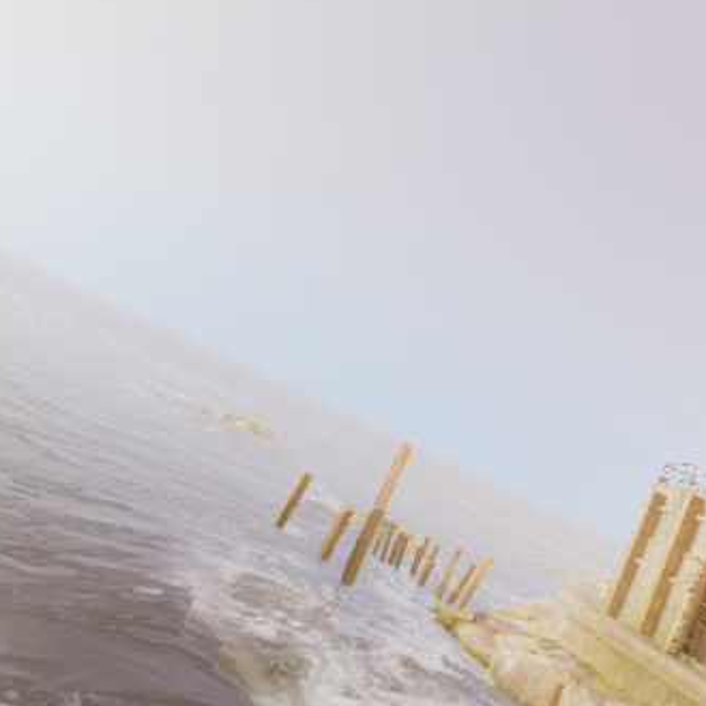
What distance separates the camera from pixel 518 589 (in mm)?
47782

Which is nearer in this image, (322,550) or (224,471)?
(322,550)

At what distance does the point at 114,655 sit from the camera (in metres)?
14.1

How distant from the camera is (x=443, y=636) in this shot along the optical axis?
2264 centimetres

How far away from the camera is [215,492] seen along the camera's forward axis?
111 feet

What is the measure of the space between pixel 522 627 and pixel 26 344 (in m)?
47.1

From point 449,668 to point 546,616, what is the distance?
236 inches

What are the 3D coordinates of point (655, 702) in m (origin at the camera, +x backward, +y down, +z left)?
(-18.53, 9.48, -8.27)

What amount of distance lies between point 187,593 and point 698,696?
13.5 m

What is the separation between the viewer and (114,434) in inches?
1436

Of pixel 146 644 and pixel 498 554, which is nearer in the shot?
pixel 146 644

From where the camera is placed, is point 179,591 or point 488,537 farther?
point 488,537

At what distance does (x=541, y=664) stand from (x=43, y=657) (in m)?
13.6

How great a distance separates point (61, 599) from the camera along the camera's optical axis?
15485 millimetres

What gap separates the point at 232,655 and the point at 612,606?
1714 cm

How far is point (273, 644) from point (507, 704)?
7.58 metres

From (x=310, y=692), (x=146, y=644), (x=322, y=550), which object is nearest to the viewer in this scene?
(x=310, y=692)

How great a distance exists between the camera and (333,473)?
67.5 m

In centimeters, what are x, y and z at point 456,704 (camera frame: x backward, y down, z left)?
(-1728, 874, -263)

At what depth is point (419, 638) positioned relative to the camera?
22999 mm

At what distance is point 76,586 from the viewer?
1645cm

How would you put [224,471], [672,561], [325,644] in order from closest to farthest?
[325,644] → [672,561] → [224,471]

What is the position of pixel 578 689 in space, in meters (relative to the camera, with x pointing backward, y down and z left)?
(-18.61, 9.11, -6.17)
